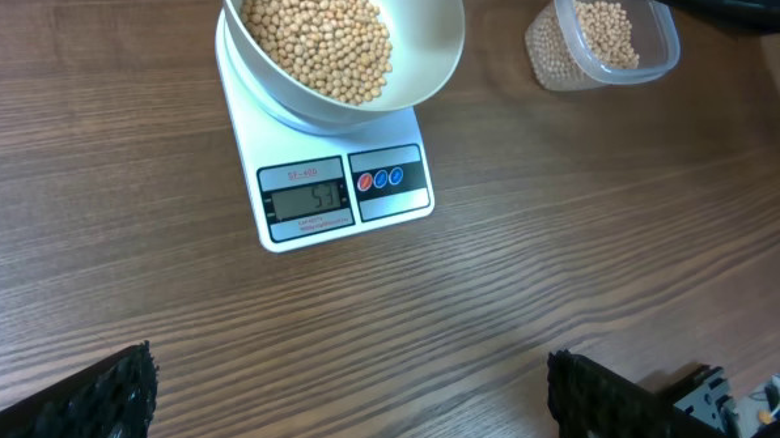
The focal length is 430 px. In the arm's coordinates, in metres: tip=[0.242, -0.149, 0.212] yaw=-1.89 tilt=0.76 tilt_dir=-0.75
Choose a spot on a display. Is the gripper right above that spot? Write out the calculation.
Display: at (316, 199)
Going straight down, the gripper lands at: (243, 332)
Offset right in the picture ≈ 0.045 m
Offset up in the picture ≈ 0.097 m
Picture right, in the arm's axes = (cos(yaw), sin(yaw)) = (cos(-1.89), sin(-1.89)) = (-0.314, -0.949)
Picture up, in the arm's axes = (-sin(yaw), cos(yaw)) = (0.949, -0.314)
Move = offset right * picture right + offset up * picture up = 0.045 * (-0.314, -0.949) + 0.097 * (0.949, -0.314) = (0.078, -0.073) m
Target = tip + move = (0.242, -0.149) + (0.078, -0.073) = (0.320, -0.222) m
Length of the move = sqrt(0.078^2 + (-0.073)^2) = 0.107 m
Lined up (within 0.02 m)? 0.107 >= 0.02, so no
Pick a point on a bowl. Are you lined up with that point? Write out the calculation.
Bowl: at (423, 16)
Going straight down, the gripper lands at: (243, 332)
Offset right in the picture ≈ 0.109 m
Offset up in the picture ≈ 0.235 m
Picture right, in the arm's axes = (cos(yaw), sin(yaw)) = (cos(-1.89), sin(-1.89)) = (-0.314, -0.949)
Picture up, in the arm's axes = (-sin(yaw), cos(yaw)) = (0.949, -0.314)
Move = offset right * picture right + offset up * picture up = 0.109 * (-0.314, -0.949) + 0.235 * (0.949, -0.314) = (0.189, -0.177) m
Target = tip + move = (0.242, -0.149) + (0.189, -0.177) = (0.431, -0.326) m
Length of the move = sqrt(0.189^2 + (-0.177)^2) = 0.259 m
Lined up (within 0.02 m)? 0.259 >= 0.02, so no
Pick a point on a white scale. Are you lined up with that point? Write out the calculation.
White scale: at (339, 186)
Going straight down, the gripper lands at: (243, 332)
Offset right in the picture ≈ 0.063 m
Offset up in the picture ≈ 0.109 m
Picture right, in the arm's axes = (cos(yaw), sin(yaw)) = (cos(-1.89), sin(-1.89)) = (-0.314, -0.949)
Picture up, in the arm's axes = (-sin(yaw), cos(yaw)) = (0.949, -0.314)
Move = offset right * picture right + offset up * picture up = 0.063 * (-0.314, -0.949) + 0.109 * (0.949, -0.314) = (0.084, -0.094) m
Target = tip + move = (0.242, -0.149) + (0.084, -0.094) = (0.326, -0.243) m
Length of the move = sqrt(0.084^2 + (-0.094)^2) = 0.126 m
Lined up (within 0.02 m)? 0.126 >= 0.02, so no
